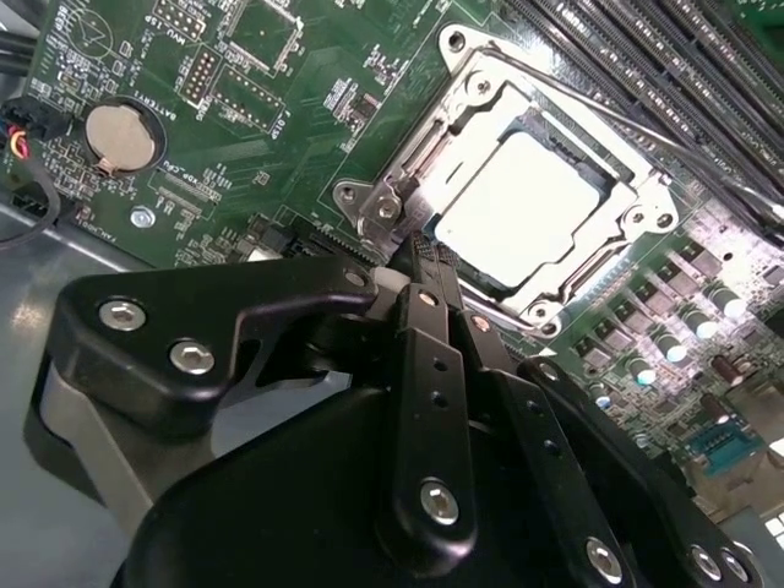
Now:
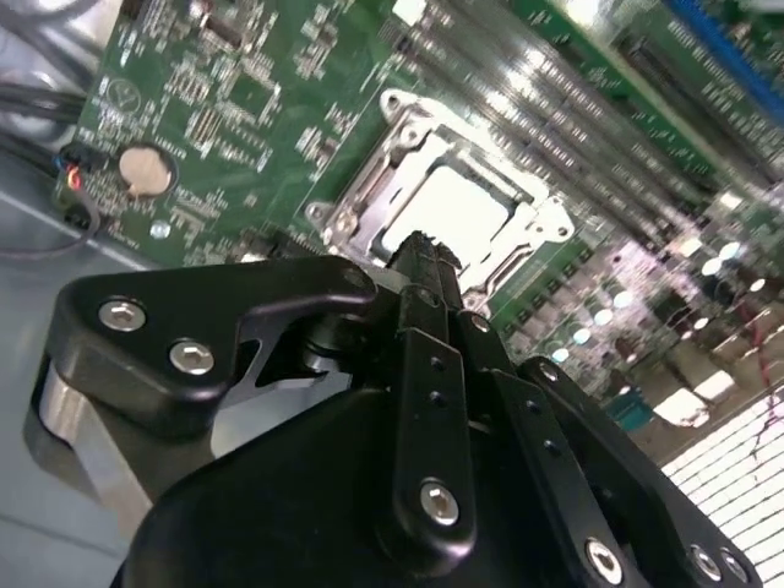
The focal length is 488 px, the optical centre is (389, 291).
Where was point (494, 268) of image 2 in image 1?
[575, 268]
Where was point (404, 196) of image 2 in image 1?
[466, 173]
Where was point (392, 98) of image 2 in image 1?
[456, 37]
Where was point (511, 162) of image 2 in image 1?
[608, 127]
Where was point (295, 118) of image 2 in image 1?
[323, 64]
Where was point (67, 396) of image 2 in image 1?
on the gripper
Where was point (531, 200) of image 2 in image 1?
[630, 178]
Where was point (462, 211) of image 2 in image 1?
[541, 192]
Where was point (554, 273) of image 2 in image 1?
[646, 275]
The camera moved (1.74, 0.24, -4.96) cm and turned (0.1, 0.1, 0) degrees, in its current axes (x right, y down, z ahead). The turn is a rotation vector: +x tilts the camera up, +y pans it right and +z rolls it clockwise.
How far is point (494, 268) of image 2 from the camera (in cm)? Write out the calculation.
Same point in image 1: (575, 268)
Lens distortion: small
Corrected for the turn = (575, 268) rotated by (-0.1, -0.1, 0) degrees = (574, 269)
Shift in x = 574 - 494 = 80 px
Pixels from centre = 574 - 389 = 185 px
Depth = (focal length * move right - pixels from centre * move ahead) / shift = (488 * 1.74 - 185 * (-4.96)) / 80 = (849.12 - (-917.6)) / 80 = 1766.72 / 80 = 22.1 cm
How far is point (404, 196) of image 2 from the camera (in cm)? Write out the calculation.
Same point in image 1: (466, 173)
Lens distortion: small
Corrected for the turn = (466, 173) rotated by (-0.1, -0.1, 0) degrees = (465, 174)
Shift in x = 465 - 404 = 61 px
Pixels from centre = 465 - 389 = 76 px
Depth = (focal length * move right - pixels from centre * move ahead) / shift = (488 * 1.74 - 76 * (-4.96)) / 61 = (849.12 - (-376.96)) / 61 = 1226.08 / 61 = 20.1 cm
